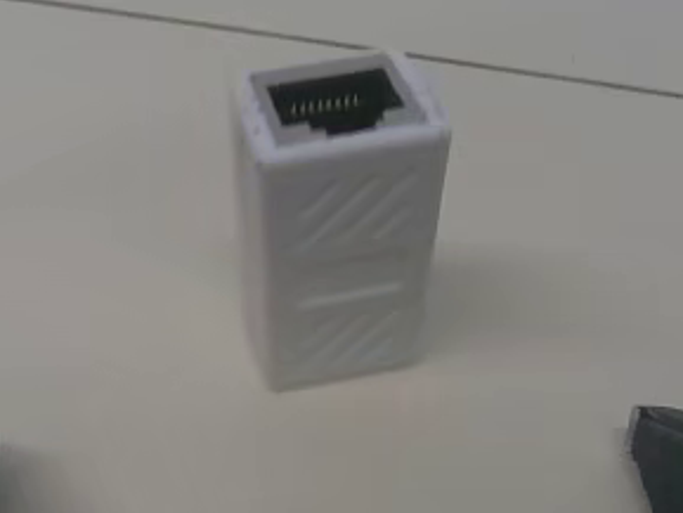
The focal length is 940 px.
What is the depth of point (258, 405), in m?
0.113
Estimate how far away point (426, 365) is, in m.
0.115
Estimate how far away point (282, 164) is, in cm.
8.9
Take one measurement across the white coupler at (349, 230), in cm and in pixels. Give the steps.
Physical span ≈ 3.8 cm
Opposite edges: (340, 59), (358, 377)
Span in the image = √((358 − 340)² + (377 − 59)²) = 319 px
